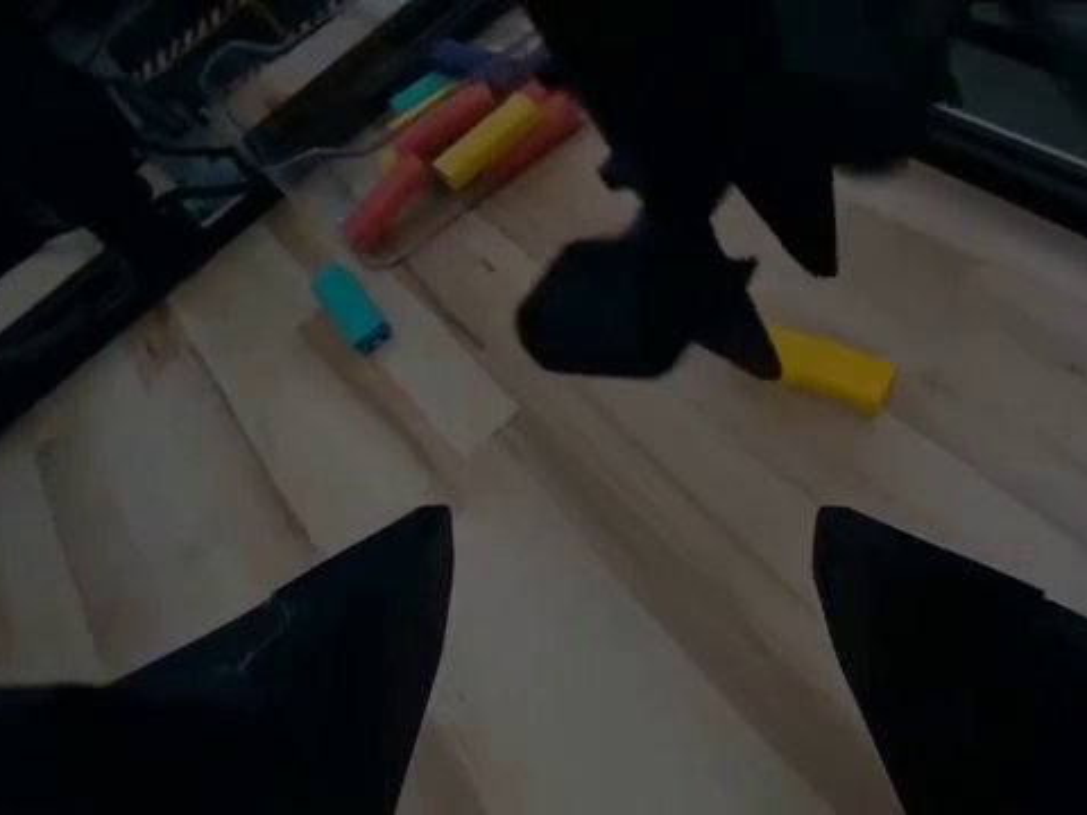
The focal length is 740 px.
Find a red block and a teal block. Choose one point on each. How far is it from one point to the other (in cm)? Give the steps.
Red block: at (395, 191), depth ≈ 50.3 cm
Teal block: at (340, 295), depth ≈ 48.0 cm
Gap across the image ≈ 8.0 cm
Depth gap = 50.3 - 48.0 = 2.3 cm
Distance = √(gap across the image² + depth gap²) = √(8.0² + 2.3²) = 8.3 cm
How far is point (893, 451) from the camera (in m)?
0.333
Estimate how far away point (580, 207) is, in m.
0.468
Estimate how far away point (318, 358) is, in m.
0.478
